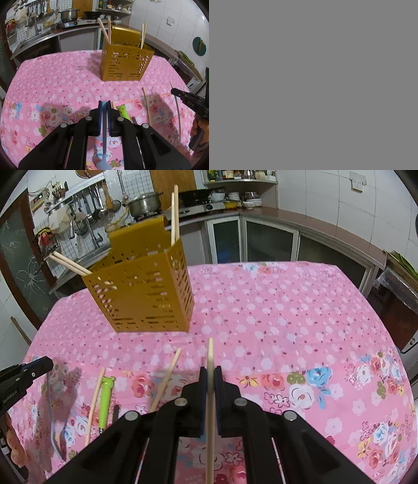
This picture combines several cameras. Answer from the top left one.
Q1. Depth reading at the blue-grey spoon @ <104, 144> (inches)? A rough figure will do.
A1. 4

Q2. Depth reading at the desk @ <52, 81> (inches)? A rough figure will do.
A2. 9

Q3. Depth reading at the surface at <110, 149> (inches)? A rough figure will do.
A3. 5

Q4. Depth reading at the green frog-topped utensil @ <123, 111> (inches)? A rough figure will do.
A4. 8

